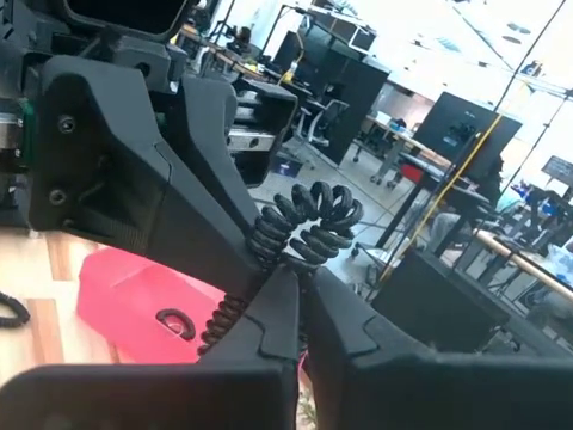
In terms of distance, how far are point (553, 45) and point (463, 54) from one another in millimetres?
823

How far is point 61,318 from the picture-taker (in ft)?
1.283

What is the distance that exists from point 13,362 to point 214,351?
37.0 cm

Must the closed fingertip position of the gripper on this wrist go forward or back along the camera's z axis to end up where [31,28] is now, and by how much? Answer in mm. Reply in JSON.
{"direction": "forward", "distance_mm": 27}

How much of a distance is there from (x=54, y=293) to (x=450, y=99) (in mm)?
3120

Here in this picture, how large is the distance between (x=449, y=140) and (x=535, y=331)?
138.3 centimetres

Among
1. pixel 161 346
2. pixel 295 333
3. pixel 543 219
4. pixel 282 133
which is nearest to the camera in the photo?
pixel 295 333

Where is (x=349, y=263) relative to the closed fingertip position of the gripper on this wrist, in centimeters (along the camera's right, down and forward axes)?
(50.5, 37.8, 311.8)

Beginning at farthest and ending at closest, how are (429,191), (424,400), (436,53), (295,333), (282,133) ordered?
(436,53) → (429,191) → (282,133) → (295,333) → (424,400)

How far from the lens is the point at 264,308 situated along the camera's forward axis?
0.077m

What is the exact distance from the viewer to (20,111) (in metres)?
0.114

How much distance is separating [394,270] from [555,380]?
2.581m

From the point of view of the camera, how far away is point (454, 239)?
2895 millimetres

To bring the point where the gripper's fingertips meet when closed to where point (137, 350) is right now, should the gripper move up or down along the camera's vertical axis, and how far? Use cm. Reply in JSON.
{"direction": "down", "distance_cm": 12.1}

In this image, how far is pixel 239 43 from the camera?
4.979m

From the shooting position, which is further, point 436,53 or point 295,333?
point 436,53

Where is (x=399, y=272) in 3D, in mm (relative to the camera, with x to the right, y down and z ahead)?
(701, 363, 2479)

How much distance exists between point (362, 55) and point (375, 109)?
0.674 metres

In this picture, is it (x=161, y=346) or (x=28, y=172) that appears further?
(x=161, y=346)

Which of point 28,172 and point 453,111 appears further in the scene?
point 453,111

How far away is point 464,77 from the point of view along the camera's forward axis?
4.503 m

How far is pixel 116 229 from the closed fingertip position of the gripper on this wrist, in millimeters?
61

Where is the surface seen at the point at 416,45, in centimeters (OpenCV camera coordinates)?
(154.5, -202.7, 476.2)

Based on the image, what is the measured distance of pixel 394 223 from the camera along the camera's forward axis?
11.411ft

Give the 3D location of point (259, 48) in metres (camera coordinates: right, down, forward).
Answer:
(-0.353, -2.149, 4.992)

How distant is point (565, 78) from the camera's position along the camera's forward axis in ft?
13.021

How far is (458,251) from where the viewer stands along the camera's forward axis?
2925 mm
